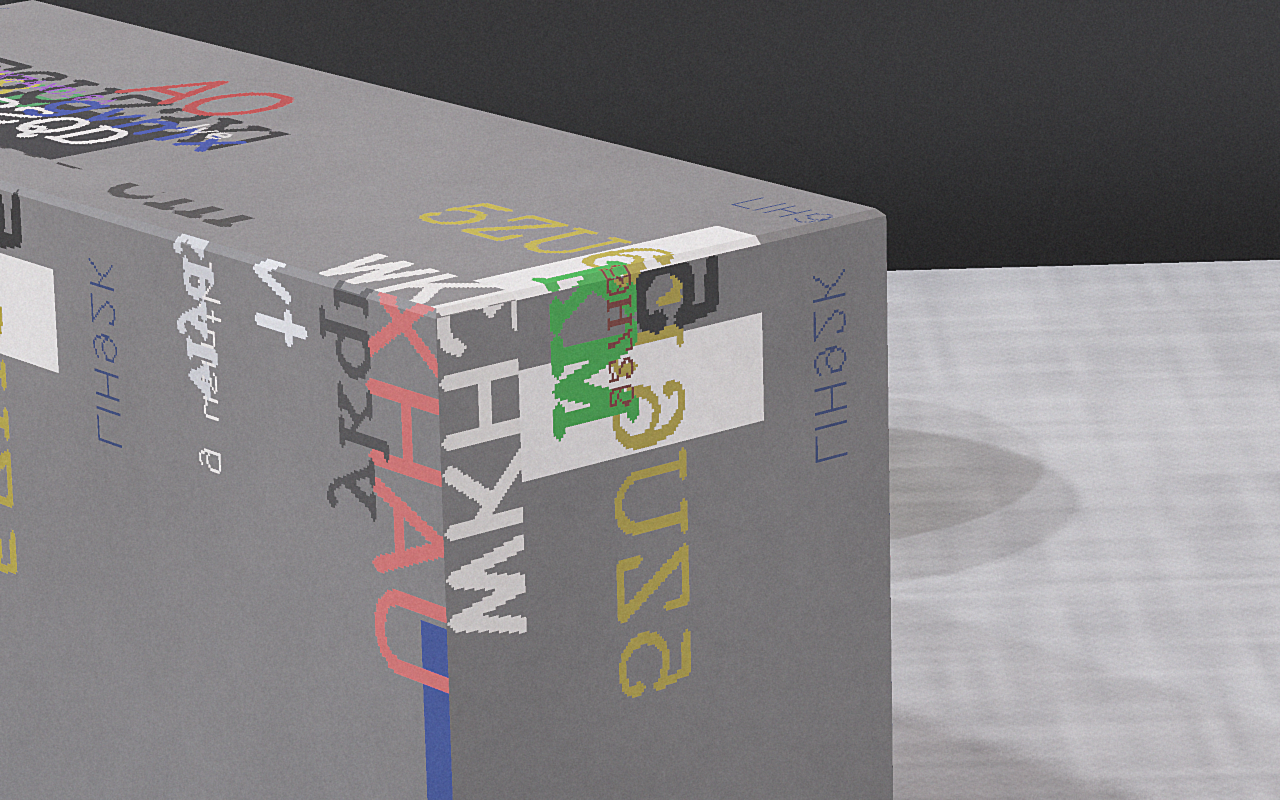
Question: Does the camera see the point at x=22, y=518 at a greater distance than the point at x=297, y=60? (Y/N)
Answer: N

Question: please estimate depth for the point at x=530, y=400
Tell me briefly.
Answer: It's 556 mm away.

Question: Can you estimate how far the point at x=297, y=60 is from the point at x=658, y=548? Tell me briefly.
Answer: Around 416 mm, point to point.

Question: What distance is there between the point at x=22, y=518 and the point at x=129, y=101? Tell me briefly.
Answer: Roughly 58 mm in a straight line.

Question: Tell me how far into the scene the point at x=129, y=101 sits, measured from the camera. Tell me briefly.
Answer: Close to 645 mm.

